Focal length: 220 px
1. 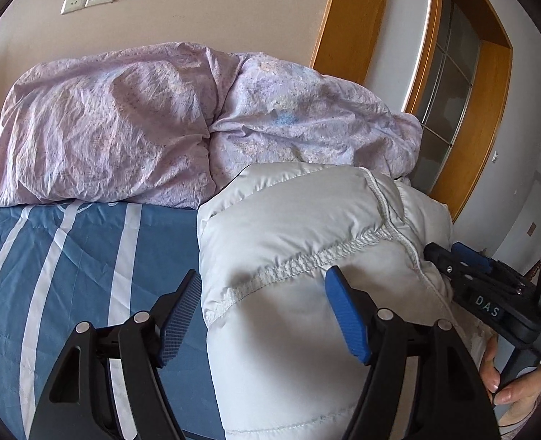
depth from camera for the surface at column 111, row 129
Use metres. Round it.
0.27

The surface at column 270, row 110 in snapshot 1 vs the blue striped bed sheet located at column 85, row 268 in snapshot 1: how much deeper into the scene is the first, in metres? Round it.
0.16

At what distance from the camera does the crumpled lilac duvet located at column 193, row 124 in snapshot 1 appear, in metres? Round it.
0.36

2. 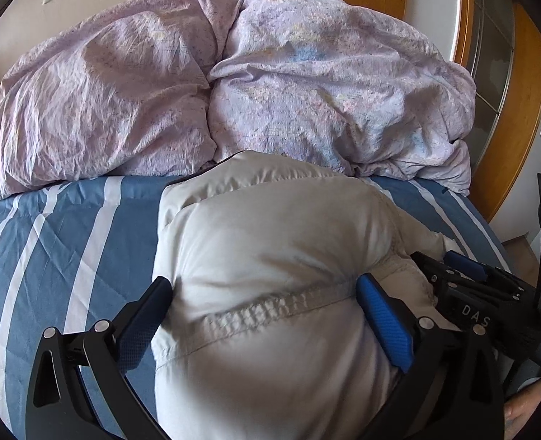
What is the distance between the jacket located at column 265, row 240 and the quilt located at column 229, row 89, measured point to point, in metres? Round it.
0.25

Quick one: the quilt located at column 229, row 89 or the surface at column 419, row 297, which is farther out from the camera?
quilt located at column 229, row 89

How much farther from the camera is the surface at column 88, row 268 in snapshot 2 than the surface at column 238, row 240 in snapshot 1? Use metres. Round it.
0.03

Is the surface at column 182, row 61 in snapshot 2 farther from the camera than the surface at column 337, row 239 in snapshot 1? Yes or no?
yes

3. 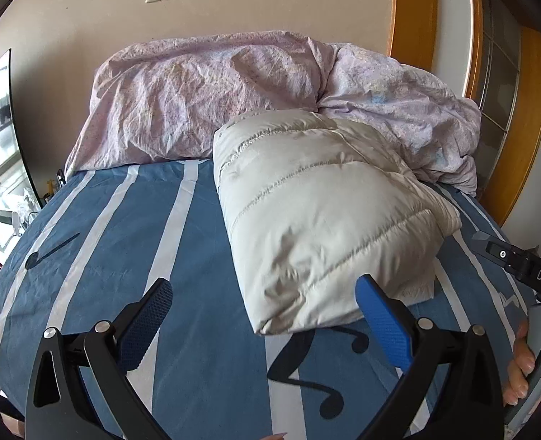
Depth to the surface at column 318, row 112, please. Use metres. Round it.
0.46

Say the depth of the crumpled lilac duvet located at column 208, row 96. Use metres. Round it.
0.36

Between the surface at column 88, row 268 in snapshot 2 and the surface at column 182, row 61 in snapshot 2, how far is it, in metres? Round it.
0.29

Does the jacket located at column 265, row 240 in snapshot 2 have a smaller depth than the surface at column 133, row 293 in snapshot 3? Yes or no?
yes

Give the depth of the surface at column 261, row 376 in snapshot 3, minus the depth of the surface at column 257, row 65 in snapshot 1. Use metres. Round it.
-0.19

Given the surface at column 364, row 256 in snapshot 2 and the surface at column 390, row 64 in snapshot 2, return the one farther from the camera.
surface at column 390, row 64 in snapshot 2

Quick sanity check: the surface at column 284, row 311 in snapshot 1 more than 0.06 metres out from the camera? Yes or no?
yes

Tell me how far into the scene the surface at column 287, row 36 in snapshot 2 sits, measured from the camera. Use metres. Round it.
0.22

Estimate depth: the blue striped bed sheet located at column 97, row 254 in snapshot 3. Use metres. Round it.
0.23

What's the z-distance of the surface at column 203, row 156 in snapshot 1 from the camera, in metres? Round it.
0.37

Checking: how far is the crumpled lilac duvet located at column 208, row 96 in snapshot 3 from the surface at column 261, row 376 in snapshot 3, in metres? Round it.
0.44

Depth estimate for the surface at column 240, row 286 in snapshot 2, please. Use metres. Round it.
0.09

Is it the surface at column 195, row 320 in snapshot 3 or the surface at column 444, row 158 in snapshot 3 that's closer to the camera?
surface at column 195, row 320 in snapshot 3

